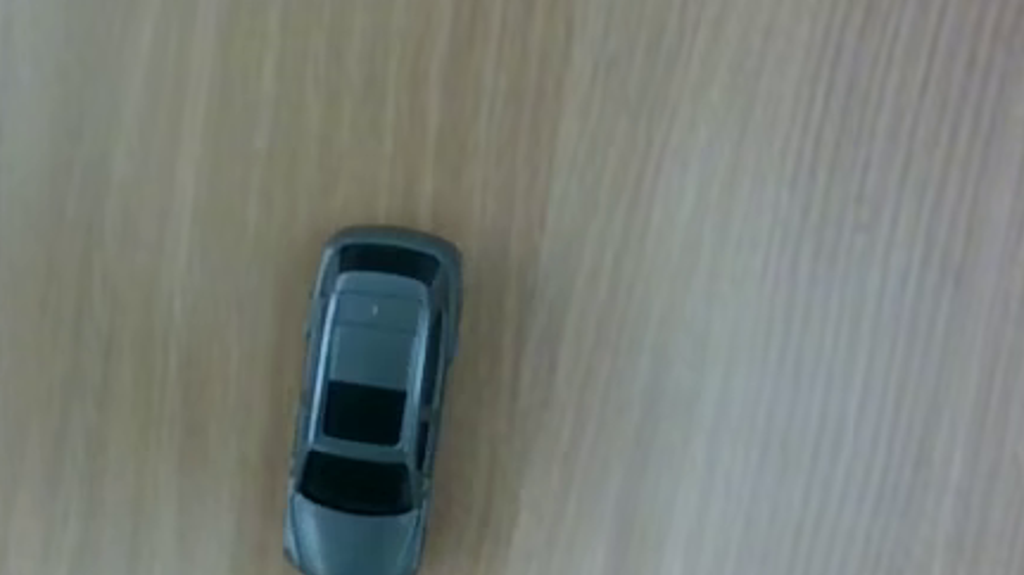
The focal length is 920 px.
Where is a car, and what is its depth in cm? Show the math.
Location: (374, 409)
Opposite edges: (299, 402), (441, 417)
Apparent span = sqrt((441 - 299)^2 + (417 - 402)^2) = 143 px
True span ≈ 2.5 cm
Distance from the camera = focal length * true span / apparent span = 920 * 2.5 / 143 = 16.1 cm
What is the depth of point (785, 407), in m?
0.18
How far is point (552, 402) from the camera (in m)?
0.18
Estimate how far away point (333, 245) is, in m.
0.17
